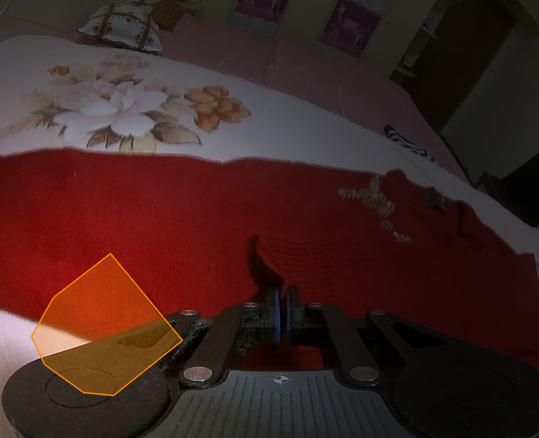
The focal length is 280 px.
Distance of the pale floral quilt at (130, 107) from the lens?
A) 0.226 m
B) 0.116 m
A
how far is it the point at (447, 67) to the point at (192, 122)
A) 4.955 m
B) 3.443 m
B
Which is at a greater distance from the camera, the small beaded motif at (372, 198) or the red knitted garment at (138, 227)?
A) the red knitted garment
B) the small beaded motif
B
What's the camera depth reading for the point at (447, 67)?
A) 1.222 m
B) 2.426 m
B
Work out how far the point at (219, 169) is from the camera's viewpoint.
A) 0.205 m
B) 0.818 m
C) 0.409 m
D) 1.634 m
A
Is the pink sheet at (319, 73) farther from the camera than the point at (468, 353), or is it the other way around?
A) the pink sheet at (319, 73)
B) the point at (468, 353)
A
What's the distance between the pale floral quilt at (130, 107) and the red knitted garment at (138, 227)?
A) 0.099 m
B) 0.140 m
B
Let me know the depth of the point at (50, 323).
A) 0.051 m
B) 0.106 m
B
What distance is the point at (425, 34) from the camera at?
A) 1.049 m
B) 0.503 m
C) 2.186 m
C
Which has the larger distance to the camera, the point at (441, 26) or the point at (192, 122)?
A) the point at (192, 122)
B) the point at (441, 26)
B
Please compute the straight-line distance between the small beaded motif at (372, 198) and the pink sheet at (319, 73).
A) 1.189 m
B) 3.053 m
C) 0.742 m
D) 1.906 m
A
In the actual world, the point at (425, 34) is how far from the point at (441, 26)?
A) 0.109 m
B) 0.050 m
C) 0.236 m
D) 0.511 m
C
